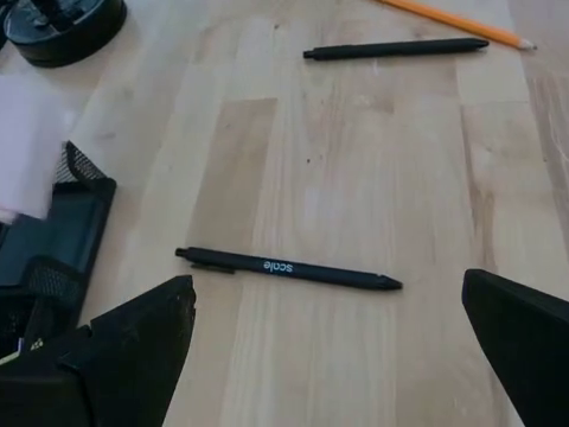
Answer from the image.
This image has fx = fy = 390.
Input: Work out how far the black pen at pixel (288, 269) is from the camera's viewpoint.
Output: About 235 mm.
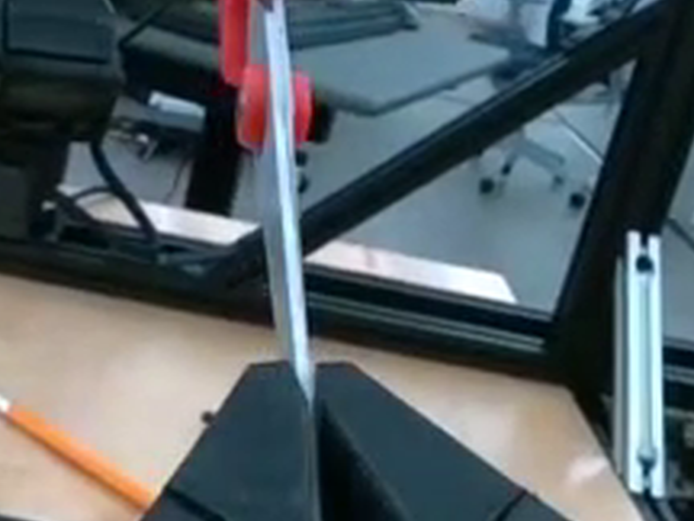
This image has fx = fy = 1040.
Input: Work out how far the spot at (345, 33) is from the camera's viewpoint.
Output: About 1255 mm.
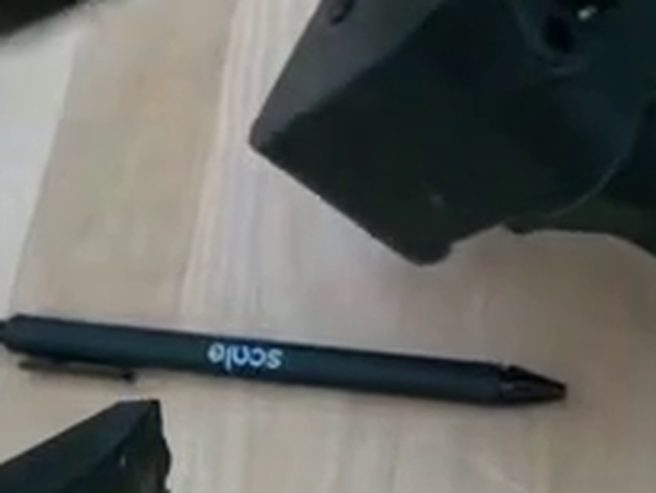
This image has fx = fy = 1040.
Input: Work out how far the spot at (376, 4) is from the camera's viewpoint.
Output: About 150 mm.
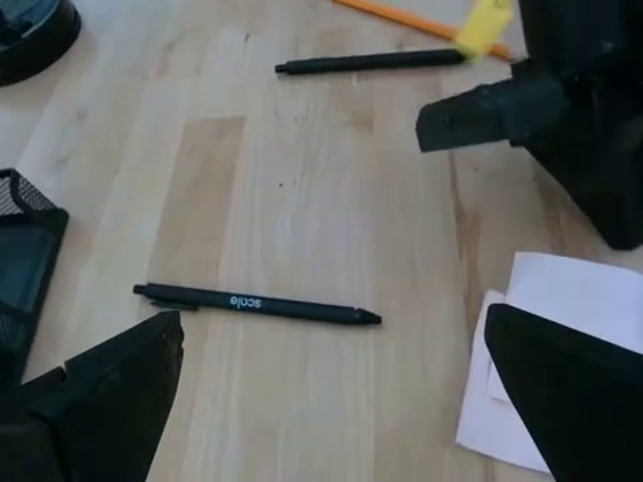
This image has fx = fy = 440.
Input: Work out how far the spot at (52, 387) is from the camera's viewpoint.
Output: About 64 mm.
